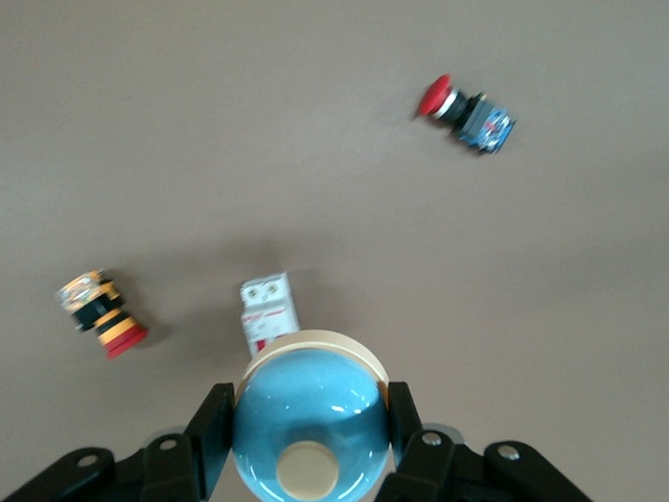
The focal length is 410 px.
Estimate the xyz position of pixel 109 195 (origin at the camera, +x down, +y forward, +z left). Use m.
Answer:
(-0.052, 0.365, 0.207)

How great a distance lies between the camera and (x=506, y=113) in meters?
0.353

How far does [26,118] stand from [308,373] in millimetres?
373

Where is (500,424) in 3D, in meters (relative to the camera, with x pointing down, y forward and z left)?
(0.184, 0.431, -0.175)

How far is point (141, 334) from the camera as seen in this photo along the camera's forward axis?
368 mm

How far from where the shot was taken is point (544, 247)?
403mm

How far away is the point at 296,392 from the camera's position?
0.435ft

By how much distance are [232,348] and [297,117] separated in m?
0.229

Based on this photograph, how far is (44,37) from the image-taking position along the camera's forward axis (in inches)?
13.43

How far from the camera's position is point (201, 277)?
1.257 ft

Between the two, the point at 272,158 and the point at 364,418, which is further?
the point at 272,158

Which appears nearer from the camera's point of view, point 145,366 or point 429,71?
point 429,71

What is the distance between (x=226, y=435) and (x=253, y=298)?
209 millimetres

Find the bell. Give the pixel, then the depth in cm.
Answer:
(310,413), 13.0 cm

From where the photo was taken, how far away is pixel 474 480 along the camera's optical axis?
10.3 centimetres

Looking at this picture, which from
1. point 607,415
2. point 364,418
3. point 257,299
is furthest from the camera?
point 607,415

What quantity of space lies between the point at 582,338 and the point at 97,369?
493mm

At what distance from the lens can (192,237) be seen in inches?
14.82
